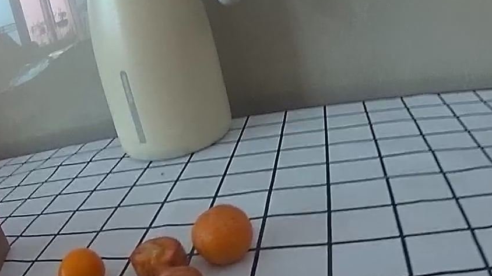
### Of two statements, 'the cream thermos jug is left of the centre' and 'the cream thermos jug is right of the centre', which is false, the second or the first?
The second

### If a lamp at the camera lit two equally pale objects, which would get more light, the cream thermos jug or the orange @ (221, 234)?
The orange

